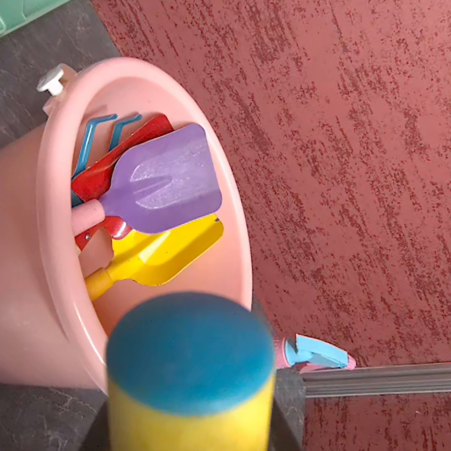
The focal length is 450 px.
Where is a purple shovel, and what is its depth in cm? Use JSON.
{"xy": [163, 191], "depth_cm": 36.2}
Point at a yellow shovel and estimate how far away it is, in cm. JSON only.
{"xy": [150, 257], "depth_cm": 37.6}
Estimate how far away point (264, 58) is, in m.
0.593
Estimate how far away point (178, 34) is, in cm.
61.0
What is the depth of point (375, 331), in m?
0.803
